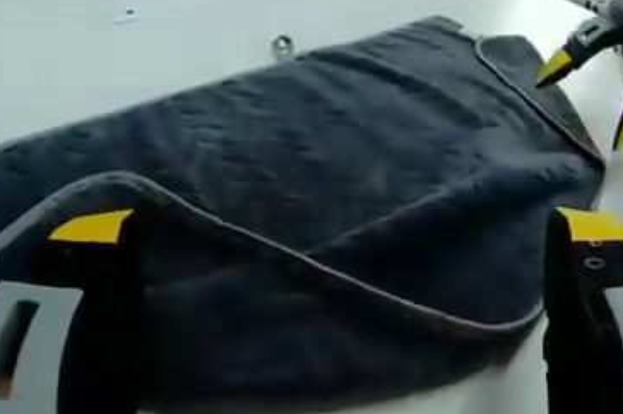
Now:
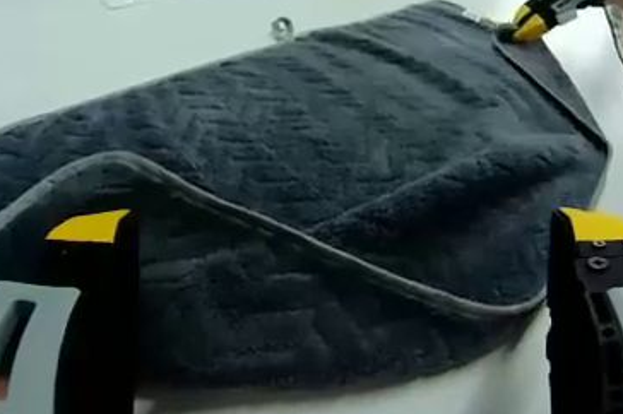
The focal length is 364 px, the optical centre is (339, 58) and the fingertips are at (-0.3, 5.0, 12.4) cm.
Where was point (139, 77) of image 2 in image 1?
[141, 95]
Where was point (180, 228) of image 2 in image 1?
[182, 248]
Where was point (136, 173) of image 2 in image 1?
[138, 194]
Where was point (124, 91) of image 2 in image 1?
[125, 109]
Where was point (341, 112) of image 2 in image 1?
[340, 132]
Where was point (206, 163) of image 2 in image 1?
[206, 184]
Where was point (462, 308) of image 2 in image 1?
[457, 327]
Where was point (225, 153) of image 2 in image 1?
[225, 173]
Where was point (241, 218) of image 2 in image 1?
[242, 239]
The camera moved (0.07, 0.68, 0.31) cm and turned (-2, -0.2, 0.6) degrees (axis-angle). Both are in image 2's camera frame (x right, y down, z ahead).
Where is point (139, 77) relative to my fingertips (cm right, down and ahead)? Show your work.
In image 1: (141, 95)
Lens distortion: too large to triangulate
Estimated depth ≈ 24.5 cm
Right of the camera ≈ -15.1 cm
Down from the camera ≈ 1.5 cm
Offset = (right, down, depth) − fingertips = (-15.1, 1.5, 24.5) − (-0.3, 5.0, 12.4) = (-14.8, -3.5, 12.1) cm
Would closing now pinch that exact spot? no
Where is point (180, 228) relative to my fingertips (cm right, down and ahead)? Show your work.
In image 1: (182, 248)
Lens distortion: too large to triangulate
Estimated depth ≈ 14.1 cm
Right of the camera ≈ -7.3 cm
Down from the camera ≈ 7.8 cm
Offset = (right, down, depth) − fingertips = (-7.3, 7.8, 14.1) − (-0.3, 5.0, 12.4) = (-7.0, 2.8, 1.7) cm
Would closing now pinch that exact spot? no
